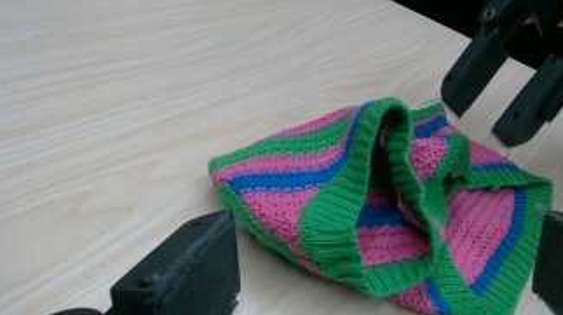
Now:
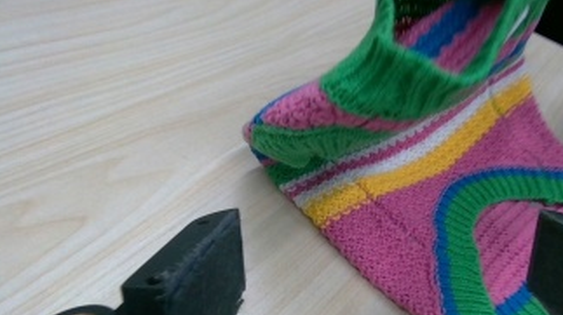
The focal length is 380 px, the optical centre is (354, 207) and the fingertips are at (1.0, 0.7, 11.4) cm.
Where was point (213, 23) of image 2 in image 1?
[237, 51]
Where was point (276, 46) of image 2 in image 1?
[291, 71]
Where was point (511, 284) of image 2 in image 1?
[477, 265]
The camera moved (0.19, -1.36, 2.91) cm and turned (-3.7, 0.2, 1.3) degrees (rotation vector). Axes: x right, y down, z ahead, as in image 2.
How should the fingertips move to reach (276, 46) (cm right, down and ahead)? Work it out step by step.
In image 1: (291, 71)
Lens distortion: small
Without the rotation = (291, 71) rotated by (3.7, -0.2, -1.3) degrees = (285, 44)
Disparity in x = 285 - 276 = 9 px, too small to triangulate
Estimated depth ~ 28.1 cm
Right of the camera = (x - centre x) * depth / focal length = (276 - 354) * 28.1 / 380 = -5.8 cm
Down from the camera = (y - centre y) * depth / focal length = (46 - 207) * 28.1 / 380 = -11.9 cm
Offset = (right, down, depth) - fingertips = (-5.8, -11.9, 28.1) - (1.0, 0.7, 11.4) = (-6.8, -12.6, 16.7) cm
Between the fingers? no
